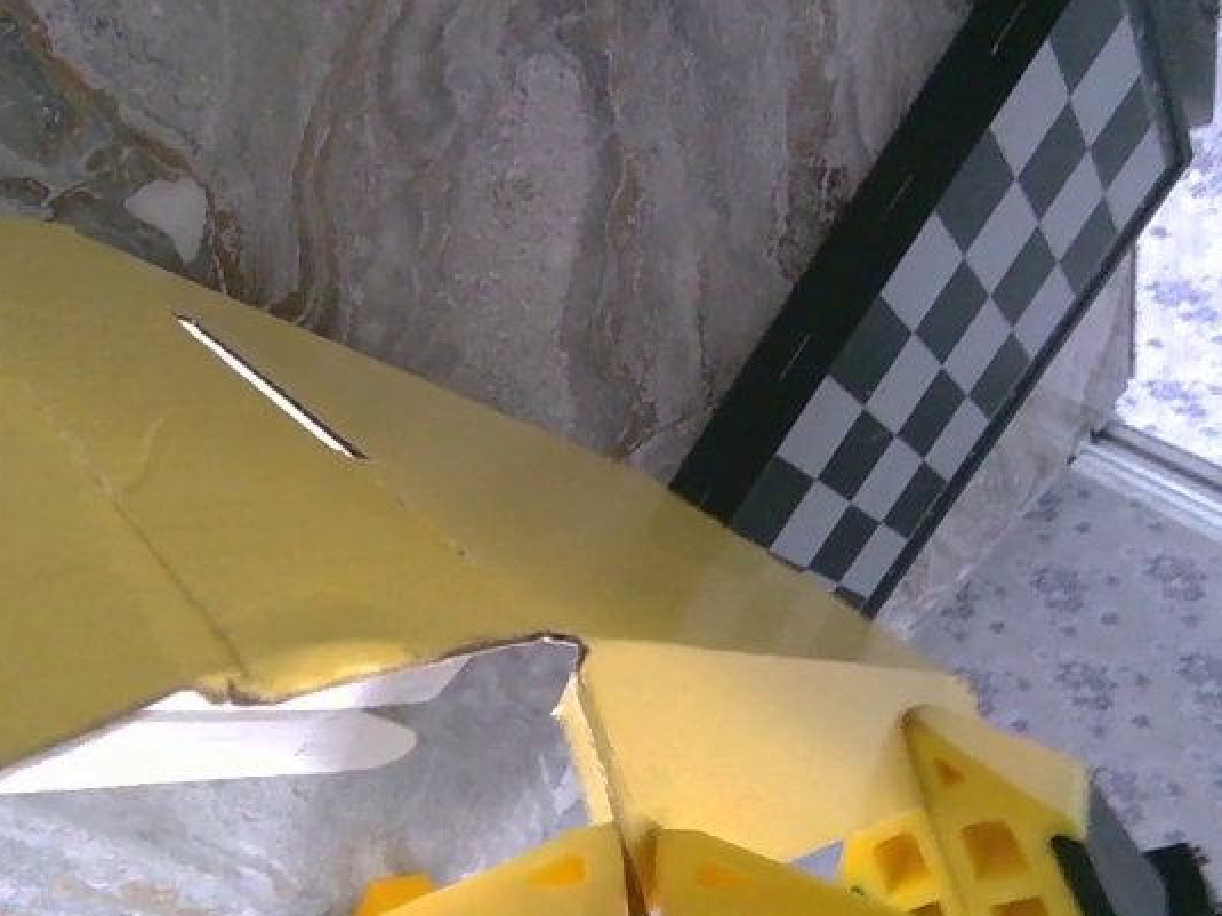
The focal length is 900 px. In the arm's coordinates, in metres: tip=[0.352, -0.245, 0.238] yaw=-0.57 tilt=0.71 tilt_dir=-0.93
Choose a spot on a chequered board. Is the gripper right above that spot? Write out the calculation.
Chequered board: at (1028, 225)
Spot straight below the gripper: (91, 253)
Error right in the picture: about 0.380 m
Error up in the picture: about -0.068 m (as if seen from straight overhead; perspective puts the point's pixel above the landing spot)
Picture right, in the arm's axes = (cos(yaw), sin(yaw)) = (cos(-0.57), sin(-0.57)) = (0.842, -0.540)
Picture up, in the arm's axes = (-sin(yaw), cos(yaw)) = (0.540, 0.842)
Move = error right * picture right + error up * picture up = 0.380 * (0.842, -0.540) + (-0.068) * (0.540, 0.842) = (0.283, -0.262) m
Target = tip + move = (0.352, -0.245) + (0.283, -0.262) = (0.635, -0.507) m
Distance to move = sqrt(0.283^2 + (-0.262)^2) = 0.386 m
Lined up (within 0.02 m)? 0.386 >= 0.02, so no
